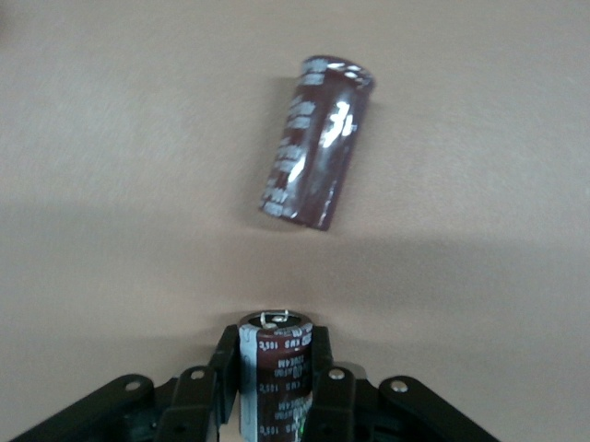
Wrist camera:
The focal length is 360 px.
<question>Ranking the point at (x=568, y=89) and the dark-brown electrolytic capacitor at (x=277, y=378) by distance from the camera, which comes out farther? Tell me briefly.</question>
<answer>the point at (x=568, y=89)</answer>
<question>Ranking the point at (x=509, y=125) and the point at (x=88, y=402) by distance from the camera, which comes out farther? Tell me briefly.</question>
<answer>the point at (x=509, y=125)</answer>
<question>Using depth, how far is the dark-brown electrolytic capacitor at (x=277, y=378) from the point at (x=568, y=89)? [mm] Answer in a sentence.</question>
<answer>The distance is about 181 mm.</answer>
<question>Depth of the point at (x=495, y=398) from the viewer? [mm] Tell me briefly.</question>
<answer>172 mm, roughly.</answer>
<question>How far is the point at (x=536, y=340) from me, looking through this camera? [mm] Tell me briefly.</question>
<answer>Depth: 172 mm.</answer>
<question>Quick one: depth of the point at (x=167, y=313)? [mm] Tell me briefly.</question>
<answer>Close to 156 mm.</answer>
